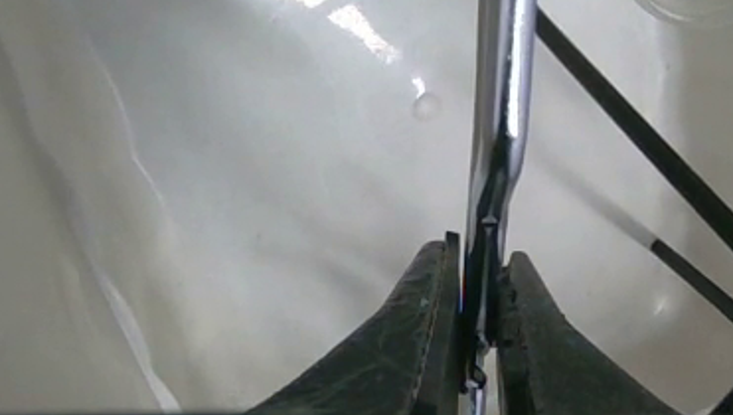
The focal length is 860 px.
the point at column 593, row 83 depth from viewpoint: 252 mm
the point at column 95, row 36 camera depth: 198 mm
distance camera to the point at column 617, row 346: 304 mm
